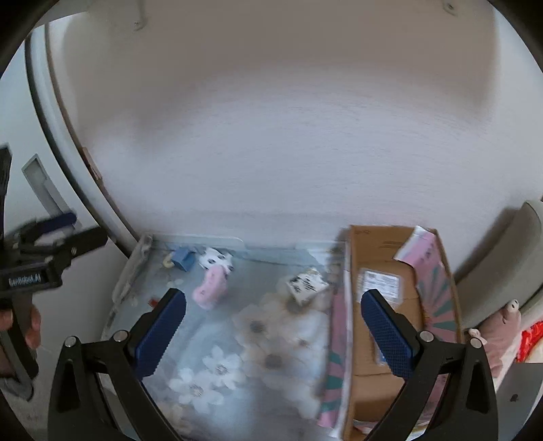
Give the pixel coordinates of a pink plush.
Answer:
(502, 326)

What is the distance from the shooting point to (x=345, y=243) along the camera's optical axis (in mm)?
365

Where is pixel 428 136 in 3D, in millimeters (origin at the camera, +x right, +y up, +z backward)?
(207, 120, -191)

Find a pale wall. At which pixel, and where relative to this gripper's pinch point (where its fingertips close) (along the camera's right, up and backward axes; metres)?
(272, 153), offset (0.003, 0.137, -0.134)

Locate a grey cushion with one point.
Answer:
(502, 265)

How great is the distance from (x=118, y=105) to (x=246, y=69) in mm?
212

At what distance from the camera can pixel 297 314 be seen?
32.4 centimetres

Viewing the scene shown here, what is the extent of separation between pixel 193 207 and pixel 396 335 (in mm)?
369

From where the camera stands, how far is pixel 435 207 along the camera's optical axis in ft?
0.88

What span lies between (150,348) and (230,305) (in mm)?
303

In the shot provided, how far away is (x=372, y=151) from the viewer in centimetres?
23.1

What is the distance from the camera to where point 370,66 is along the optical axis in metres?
0.15

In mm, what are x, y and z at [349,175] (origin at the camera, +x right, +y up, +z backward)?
(112, 75, -267)

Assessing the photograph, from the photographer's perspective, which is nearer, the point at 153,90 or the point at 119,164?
the point at 153,90

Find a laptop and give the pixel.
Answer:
(519, 400)

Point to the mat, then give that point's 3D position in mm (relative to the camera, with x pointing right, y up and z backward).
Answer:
(217, 366), at (-83, -223, -276)

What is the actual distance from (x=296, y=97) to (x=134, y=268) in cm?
47.3

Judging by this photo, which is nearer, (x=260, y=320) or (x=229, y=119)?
(x=229, y=119)

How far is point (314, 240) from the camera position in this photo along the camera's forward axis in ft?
1.25

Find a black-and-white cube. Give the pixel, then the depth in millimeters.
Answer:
(305, 285), 338 millimeters

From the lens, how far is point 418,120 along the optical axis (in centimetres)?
18.1

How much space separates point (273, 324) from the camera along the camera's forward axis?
31.9 cm

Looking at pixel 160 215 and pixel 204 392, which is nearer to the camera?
pixel 204 392
